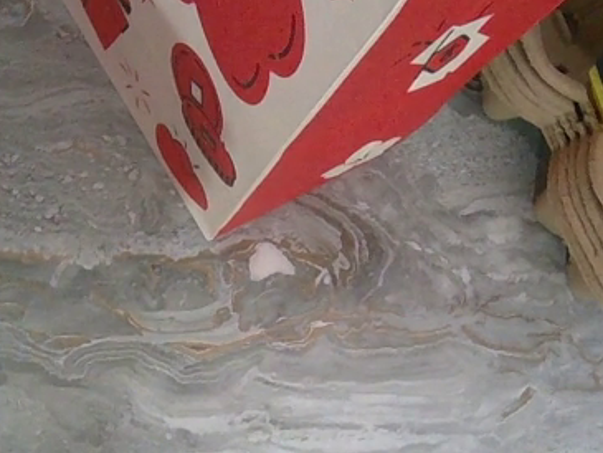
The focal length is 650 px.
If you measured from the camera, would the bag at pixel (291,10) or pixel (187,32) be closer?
the bag at pixel (291,10)
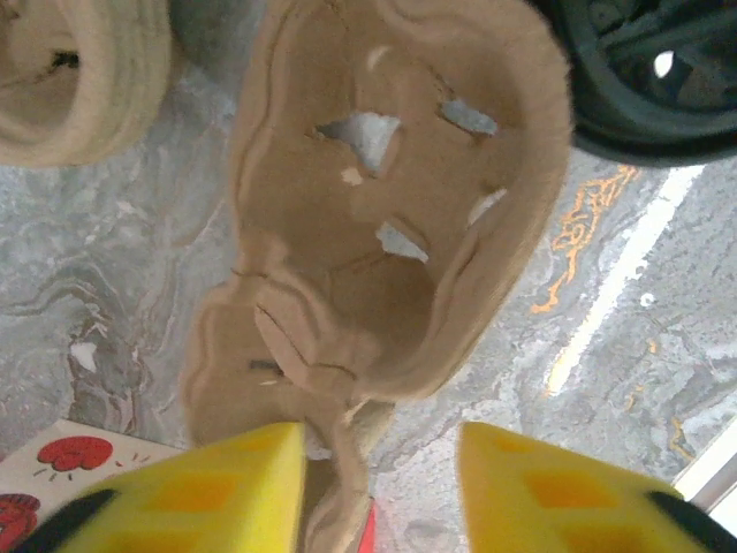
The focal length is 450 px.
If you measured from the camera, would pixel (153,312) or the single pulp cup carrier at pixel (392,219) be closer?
the single pulp cup carrier at pixel (392,219)
